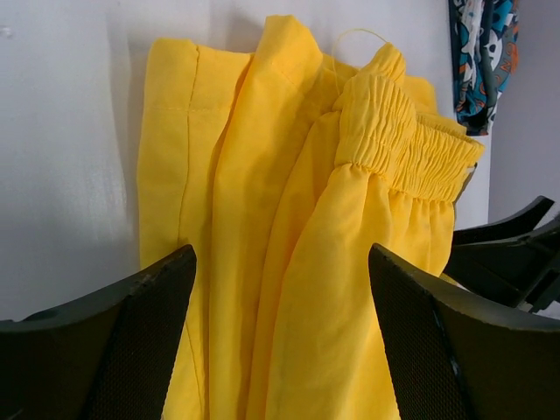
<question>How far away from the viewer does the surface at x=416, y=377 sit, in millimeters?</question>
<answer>Around 97mm.</answer>
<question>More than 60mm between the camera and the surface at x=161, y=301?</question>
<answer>yes</answer>
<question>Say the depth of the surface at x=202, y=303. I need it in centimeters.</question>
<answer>Roughly 14.8cm.</answer>
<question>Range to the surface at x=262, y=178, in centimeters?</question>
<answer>15.8cm.</answer>
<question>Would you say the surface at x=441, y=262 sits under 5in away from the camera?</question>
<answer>no</answer>
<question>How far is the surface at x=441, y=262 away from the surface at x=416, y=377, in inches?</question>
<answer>Just about 6.2in.</answer>
